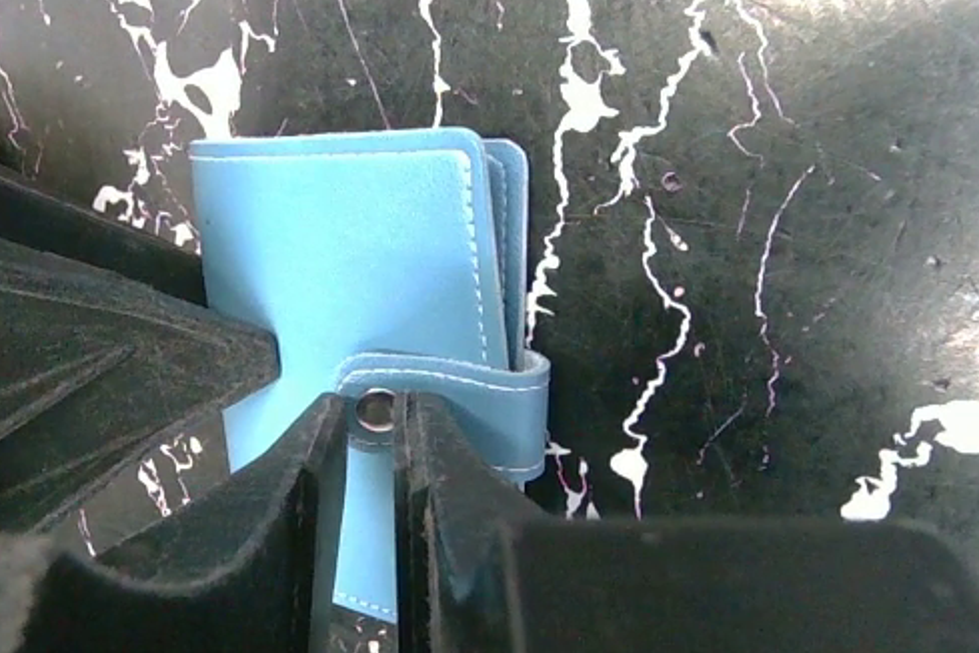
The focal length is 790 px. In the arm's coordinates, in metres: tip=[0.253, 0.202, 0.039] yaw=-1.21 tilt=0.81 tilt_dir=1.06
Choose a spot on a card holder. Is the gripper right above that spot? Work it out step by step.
Card holder: at (373, 249)
Where the gripper would land: (380, 398)
Gap right in the image ≈ -0.003 m
Gap up in the image ≈ 0.029 m
Image right, in the arm's axes = (cos(yaw), sin(yaw)) = (cos(-1.21), sin(-1.21)) = (0.353, -0.936)
Image up, in the arm's axes = (-sin(yaw), cos(yaw)) = (0.936, 0.353)
Move = gap right × image right + gap up × image up = -0.003 × (0.353, -0.936) + 0.029 × (0.936, 0.353) = (0.026, 0.013) m
New position = tip + move = (0.253, 0.202) + (0.026, 0.013) = (0.279, 0.215) m
Distance to move = √(0.026² + 0.013²) = 0.029 m
Lined up (within 0.02 m)? 0.029 ≥ 0.02, so no
